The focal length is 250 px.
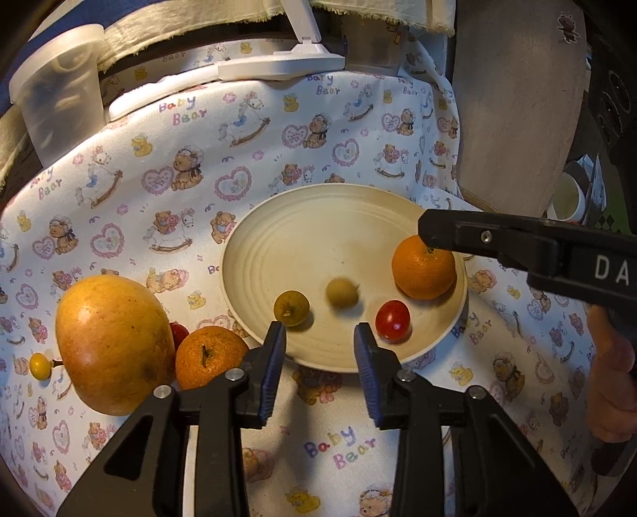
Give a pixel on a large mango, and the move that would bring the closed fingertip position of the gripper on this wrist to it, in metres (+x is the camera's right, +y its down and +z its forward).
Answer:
[113, 344], offset (-0.095, 0.002, -0.051)

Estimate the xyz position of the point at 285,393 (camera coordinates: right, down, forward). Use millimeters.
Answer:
(-20, 80, 138)

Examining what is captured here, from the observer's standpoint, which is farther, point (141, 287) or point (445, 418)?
point (141, 287)

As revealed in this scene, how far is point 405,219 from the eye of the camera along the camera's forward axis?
9.08 inches

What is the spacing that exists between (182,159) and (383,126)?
0.226 meters

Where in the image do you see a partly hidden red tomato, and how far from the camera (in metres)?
[180, 332], 0.148 metres

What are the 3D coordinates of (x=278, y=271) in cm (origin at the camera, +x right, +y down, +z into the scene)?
(-3.1, 0.5, 19.8)

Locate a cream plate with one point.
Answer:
(302, 235)

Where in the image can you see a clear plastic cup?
(59, 96)

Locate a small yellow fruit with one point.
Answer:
[40,365]

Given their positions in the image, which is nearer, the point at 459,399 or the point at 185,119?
the point at 459,399

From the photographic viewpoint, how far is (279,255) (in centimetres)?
20.9

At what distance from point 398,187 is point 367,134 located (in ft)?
0.261

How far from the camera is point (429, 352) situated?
0.502 ft

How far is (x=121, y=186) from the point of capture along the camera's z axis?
0.462ft

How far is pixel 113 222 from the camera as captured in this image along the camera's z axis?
0.152 metres

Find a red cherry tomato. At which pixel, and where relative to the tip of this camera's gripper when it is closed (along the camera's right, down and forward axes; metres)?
[393, 320], offset (0.049, 0.000, 0.018)

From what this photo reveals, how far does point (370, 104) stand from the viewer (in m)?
0.233

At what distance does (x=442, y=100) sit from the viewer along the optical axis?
264 mm

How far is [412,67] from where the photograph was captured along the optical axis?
26.2 cm

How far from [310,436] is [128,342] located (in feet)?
0.367

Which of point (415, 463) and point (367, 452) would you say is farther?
point (367, 452)

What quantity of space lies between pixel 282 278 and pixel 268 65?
178mm
